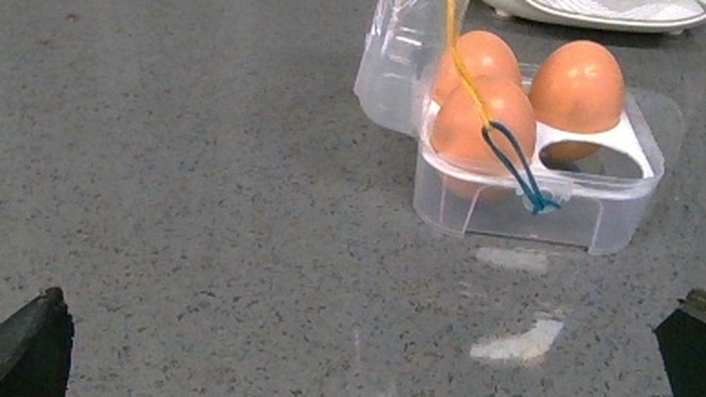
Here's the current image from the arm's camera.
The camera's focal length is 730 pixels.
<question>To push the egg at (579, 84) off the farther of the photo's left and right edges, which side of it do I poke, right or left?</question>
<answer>Right.</answer>
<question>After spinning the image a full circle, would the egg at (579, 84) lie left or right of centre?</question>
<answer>Right.</answer>
